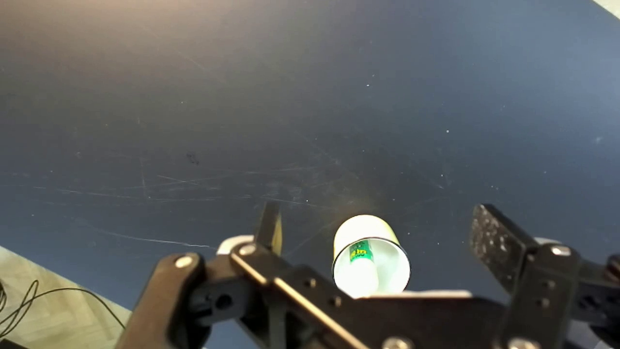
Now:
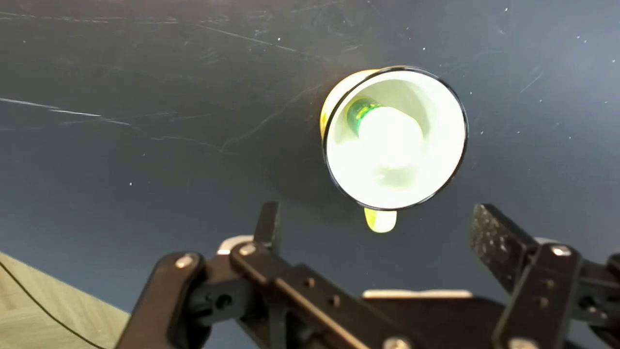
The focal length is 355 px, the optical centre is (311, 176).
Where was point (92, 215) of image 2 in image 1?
hidden
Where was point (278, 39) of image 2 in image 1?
[306, 200]
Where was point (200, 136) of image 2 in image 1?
hidden
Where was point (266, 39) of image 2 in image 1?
[300, 201]
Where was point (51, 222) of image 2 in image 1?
hidden
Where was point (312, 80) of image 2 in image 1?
[328, 220]
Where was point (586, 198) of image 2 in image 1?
hidden
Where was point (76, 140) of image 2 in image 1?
hidden
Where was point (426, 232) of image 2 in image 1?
hidden
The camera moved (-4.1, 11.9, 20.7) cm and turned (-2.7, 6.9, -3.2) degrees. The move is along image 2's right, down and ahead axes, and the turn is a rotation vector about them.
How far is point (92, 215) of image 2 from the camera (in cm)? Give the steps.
In image 1: hidden, so can't triangulate
Depth: about 32.7 cm
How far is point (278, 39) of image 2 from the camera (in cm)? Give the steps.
In image 1: (306, 200)
Lens distortion: small
Corrected for the turn = (306, 200) rotated by (2.7, -6.9, 3.2) degrees = (262, 182)
Shift in y = 182 - 39 = 143 px
Pixels from centre = 182 - 176 = 6 px
Depth = (focal length * move down - pixels from centre * move ahead) / shift = (355 * 11.9 - 6 * 20.7) / 143 = (4224.5 - 124.2) / 143 = 4100.3 / 143 = 28.7 cm
